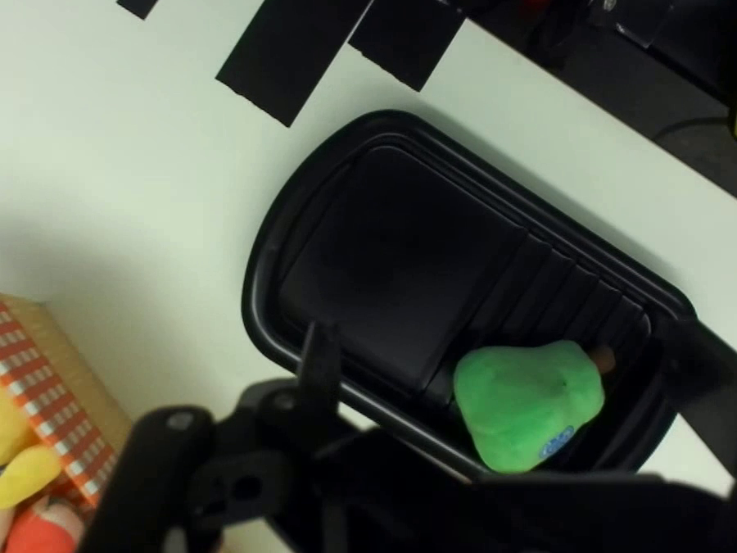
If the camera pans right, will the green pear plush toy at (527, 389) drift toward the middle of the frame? Yes.
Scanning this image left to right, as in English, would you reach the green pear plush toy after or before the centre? After.
